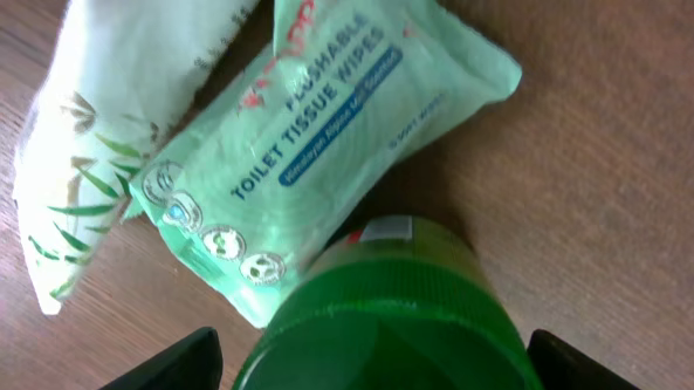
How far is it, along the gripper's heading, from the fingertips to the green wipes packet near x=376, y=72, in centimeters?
3.6 centimeters
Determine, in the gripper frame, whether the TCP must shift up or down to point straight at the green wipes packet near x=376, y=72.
up
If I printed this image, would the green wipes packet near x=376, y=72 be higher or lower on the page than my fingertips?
higher
